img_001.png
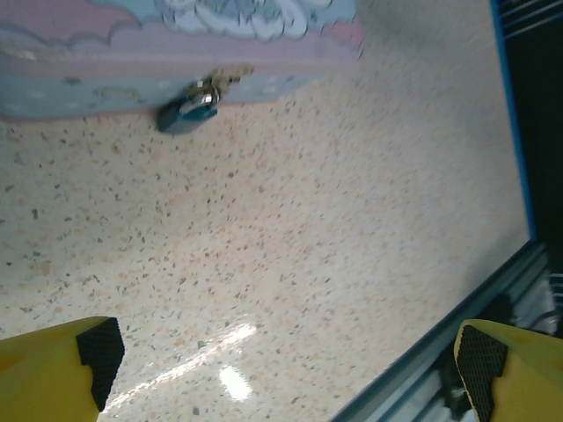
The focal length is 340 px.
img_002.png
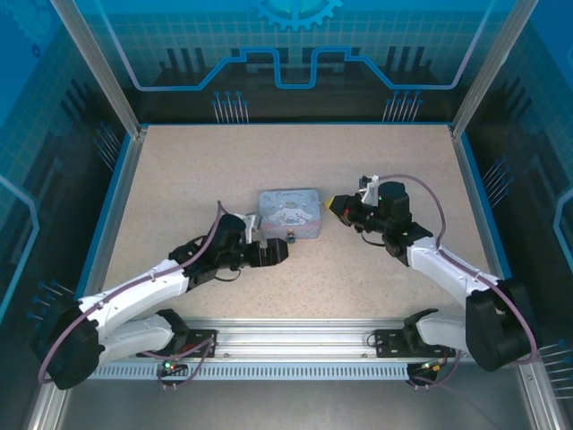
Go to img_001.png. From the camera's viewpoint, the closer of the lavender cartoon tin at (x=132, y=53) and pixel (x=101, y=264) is the lavender cartoon tin at (x=132, y=53).
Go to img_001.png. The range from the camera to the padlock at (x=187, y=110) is 0.166 m.
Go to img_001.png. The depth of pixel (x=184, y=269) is 0.191 m.
